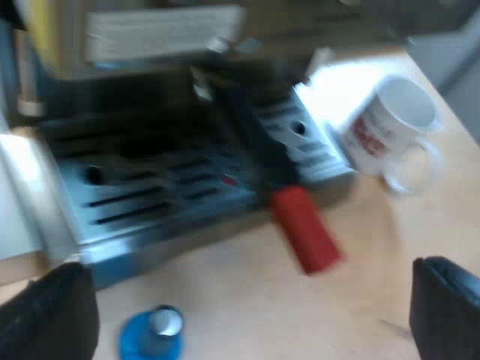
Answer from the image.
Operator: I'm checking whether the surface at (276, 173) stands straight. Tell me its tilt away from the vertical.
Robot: 84°
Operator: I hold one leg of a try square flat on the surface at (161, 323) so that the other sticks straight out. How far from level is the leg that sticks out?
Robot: 87°
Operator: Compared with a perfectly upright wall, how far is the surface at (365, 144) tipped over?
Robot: 7°
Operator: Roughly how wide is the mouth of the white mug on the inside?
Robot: 8cm
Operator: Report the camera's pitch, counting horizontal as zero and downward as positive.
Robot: 51°
